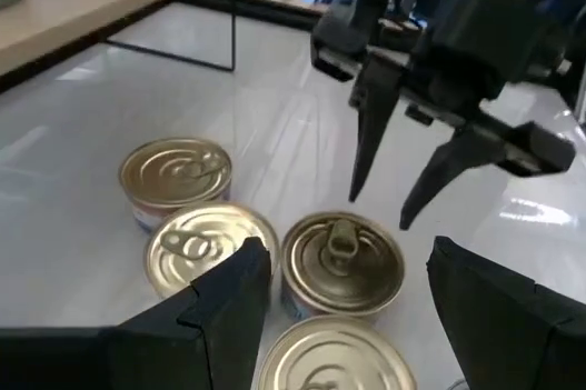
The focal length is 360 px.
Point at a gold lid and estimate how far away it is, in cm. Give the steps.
Location: (204, 231)
Edge pixels: (146, 258), (273, 230)
Size in the image = sqrt((273 - 146)^2 + (258 - 230)^2) = 130 px
Physical size ≈ 8.3 cm
Depth = focal length * physical size / size in the image = 360 * 8.3 / 130 = 23.0 cm
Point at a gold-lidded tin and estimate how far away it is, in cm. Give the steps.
Location: (329, 356)
Edge pixels: (269, 353), (397, 353)
Size in the image = 397 - 269 = 128 px
Physical size ≈ 7.2 cm
Depth = focal length * physical size / size in the image = 360 * 7.2 / 128 = 20.2 cm
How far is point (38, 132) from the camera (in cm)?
36.2
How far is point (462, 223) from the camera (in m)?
0.355
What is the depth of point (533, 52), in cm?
18.0
